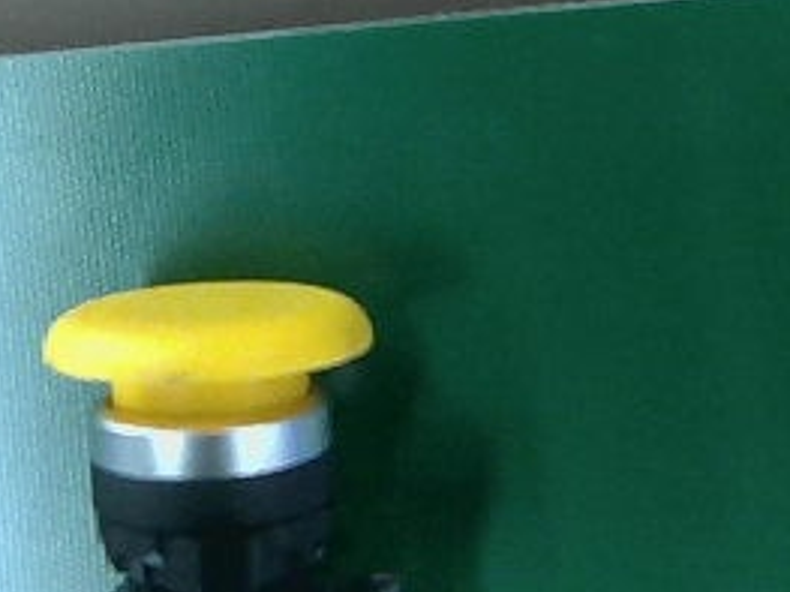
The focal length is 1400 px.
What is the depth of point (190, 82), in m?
0.190
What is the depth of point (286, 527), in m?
0.171
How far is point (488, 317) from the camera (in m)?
0.187
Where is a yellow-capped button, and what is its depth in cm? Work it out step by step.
Location: (214, 353)
Edge pixels: (43, 354), (361, 354)
Apparent size = 361 − 43 = 318 px
Real size ≈ 4.2 cm
Depth = focal length × real size ÷ apparent size = 1400 × 4.2 ÷ 318 = 18.5 cm
